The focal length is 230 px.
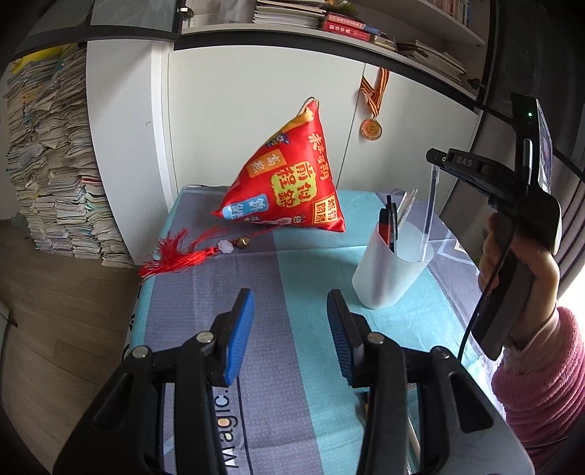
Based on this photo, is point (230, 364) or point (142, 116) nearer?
point (230, 364)

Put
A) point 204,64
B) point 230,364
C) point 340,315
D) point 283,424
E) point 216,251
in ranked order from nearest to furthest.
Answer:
point 230,364 < point 340,315 < point 283,424 < point 216,251 < point 204,64

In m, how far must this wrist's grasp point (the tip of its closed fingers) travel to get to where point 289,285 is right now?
0.15

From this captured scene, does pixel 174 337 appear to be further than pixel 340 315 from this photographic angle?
Yes

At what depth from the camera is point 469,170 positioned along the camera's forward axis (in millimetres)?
129

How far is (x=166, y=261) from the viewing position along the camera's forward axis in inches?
10.61

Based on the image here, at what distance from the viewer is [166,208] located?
0.61 metres

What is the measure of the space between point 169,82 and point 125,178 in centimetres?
30.6

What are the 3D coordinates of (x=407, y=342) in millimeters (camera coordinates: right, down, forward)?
(142, 129, 233)

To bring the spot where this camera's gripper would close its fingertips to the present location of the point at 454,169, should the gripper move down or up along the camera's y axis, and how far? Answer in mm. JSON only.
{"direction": "up", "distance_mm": 95}

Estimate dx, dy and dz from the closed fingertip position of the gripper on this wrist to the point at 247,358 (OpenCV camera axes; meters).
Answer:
(-0.047, 0.088, 0.071)

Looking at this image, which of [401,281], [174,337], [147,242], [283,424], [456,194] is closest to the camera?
[283,424]

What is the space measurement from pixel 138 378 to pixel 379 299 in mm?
259

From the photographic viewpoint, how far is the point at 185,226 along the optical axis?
33.0 cm

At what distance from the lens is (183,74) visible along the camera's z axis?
0.41 m

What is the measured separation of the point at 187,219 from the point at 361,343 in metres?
0.35

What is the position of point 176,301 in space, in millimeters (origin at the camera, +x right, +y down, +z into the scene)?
(-139, 75, 233)

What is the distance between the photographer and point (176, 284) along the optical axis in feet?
0.82

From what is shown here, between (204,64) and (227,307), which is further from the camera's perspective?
(204,64)

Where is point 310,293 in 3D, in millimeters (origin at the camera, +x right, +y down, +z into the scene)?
(21, 69, 274)

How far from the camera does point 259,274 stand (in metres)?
0.28

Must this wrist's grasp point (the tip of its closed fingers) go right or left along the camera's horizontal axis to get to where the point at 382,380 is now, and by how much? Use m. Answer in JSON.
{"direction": "right", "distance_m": 0.027}

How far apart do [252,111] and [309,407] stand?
0.62 metres

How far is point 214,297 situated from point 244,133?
47.9 centimetres

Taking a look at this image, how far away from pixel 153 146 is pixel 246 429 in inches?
24.69

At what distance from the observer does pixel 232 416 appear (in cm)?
15.2

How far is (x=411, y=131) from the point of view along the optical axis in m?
0.60
